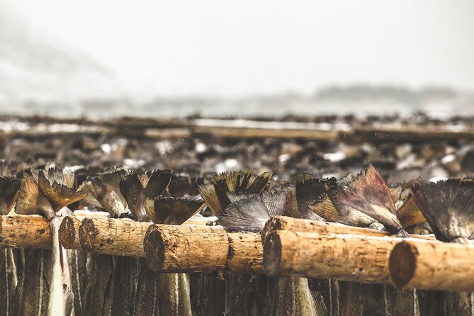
**Question:** what is distance of the horizontal wooden log at pixel x=324, y=227 to the camera
Tell me briefly.
**Answer:** 8.3 ft, roughly.

